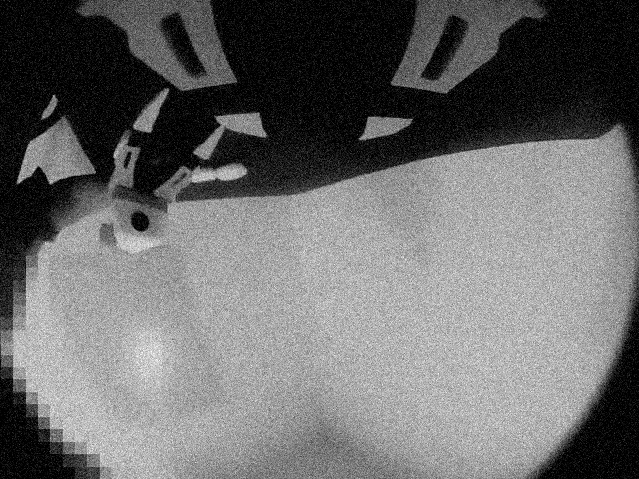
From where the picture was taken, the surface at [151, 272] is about 56.5 centimeters away.
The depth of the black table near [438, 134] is 29.9 centimeters.
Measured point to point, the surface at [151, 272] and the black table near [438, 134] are 88.4 centimeters apart.
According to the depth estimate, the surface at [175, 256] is 63.0 centimeters from the camera.
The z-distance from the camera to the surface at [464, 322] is 42.5 centimeters.
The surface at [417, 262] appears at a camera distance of 54.1 centimeters.
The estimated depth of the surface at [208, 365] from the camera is 64.6 centimeters.
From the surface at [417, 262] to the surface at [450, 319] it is 19.7 centimeters.
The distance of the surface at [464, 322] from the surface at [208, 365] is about 90.6 centimeters.
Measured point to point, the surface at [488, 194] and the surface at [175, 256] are 95.8 centimeters apart.
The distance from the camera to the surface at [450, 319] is 45.9 centimeters.
